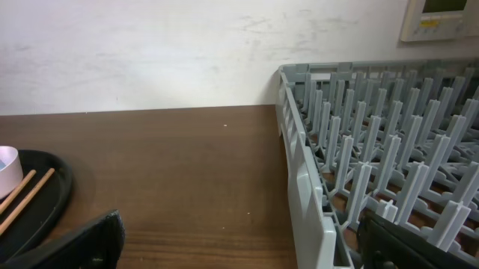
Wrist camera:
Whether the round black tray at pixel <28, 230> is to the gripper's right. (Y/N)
N.

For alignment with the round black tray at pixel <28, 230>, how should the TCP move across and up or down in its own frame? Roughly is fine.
Left by 10 inches, down by 7 inches.

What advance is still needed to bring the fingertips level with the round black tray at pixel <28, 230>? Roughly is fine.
About 6 inches.

